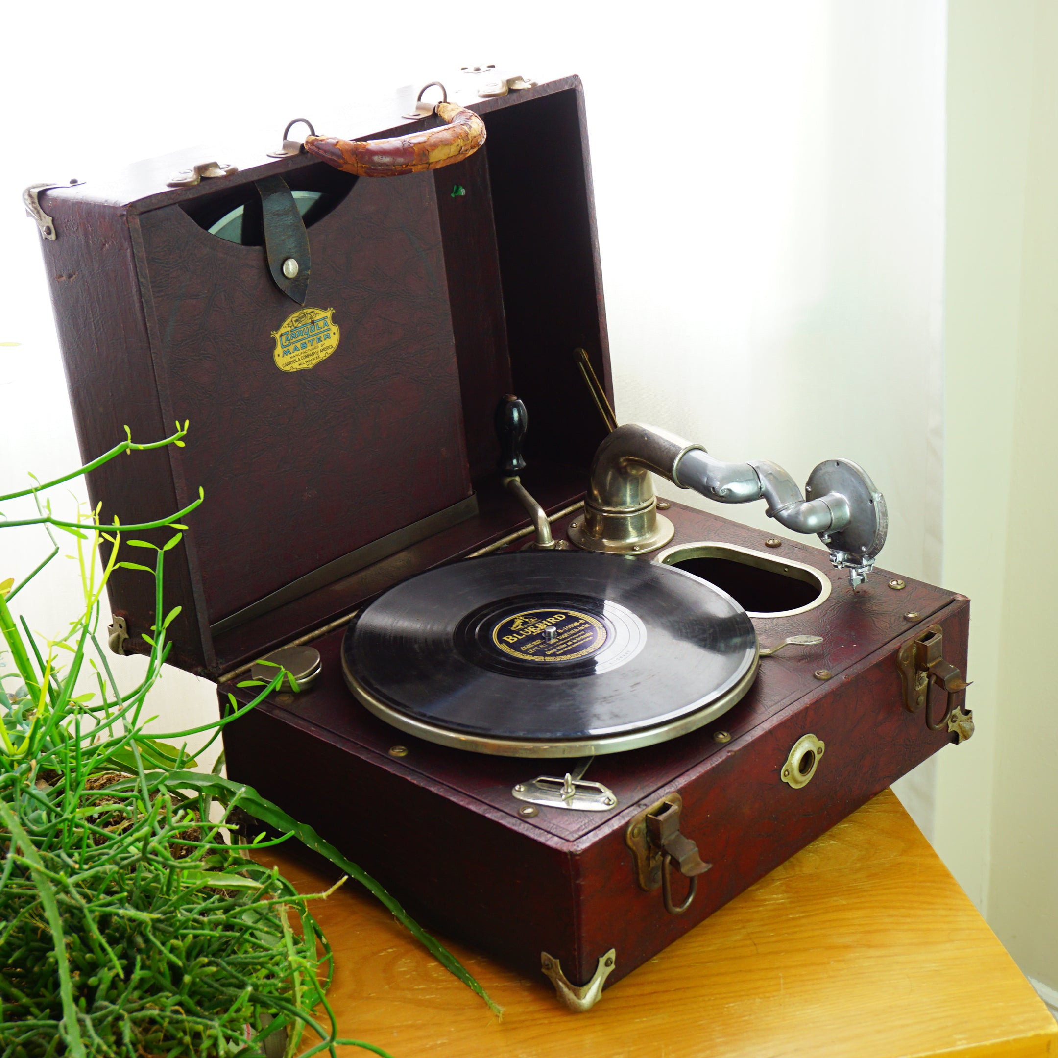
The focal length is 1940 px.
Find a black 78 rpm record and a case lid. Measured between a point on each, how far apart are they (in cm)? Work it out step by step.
Black 78 rpm record: pixel (551, 653), depth ≈ 113.9 cm
Case lid: pixel (330, 369), depth ≈ 124.5 cm
Gap across the image ≈ 22.4 cm
Depth gap = 124.5 - 113.9 = 10.6 cm
Total distance = √(gap across the image² + depth gap²) = √(22.4² + 10.6²) = 24.8 cm
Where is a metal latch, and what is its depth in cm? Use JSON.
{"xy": [663, 851], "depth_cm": 102.9}
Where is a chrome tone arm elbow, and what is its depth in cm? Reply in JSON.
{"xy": [725, 483], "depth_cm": 122.1}
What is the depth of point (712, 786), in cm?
106.3
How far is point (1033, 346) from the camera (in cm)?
155.0
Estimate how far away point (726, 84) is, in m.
1.469
